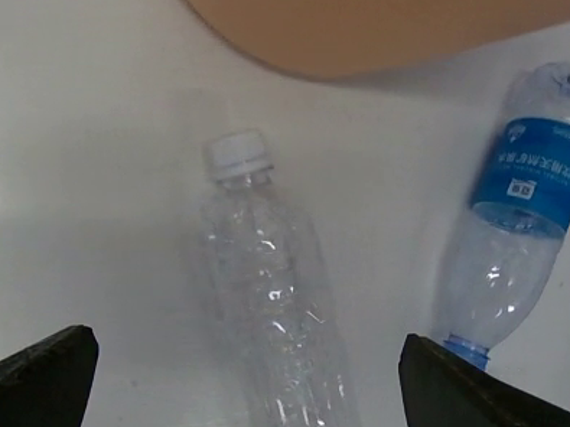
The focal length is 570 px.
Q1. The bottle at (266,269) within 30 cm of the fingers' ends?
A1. Yes.

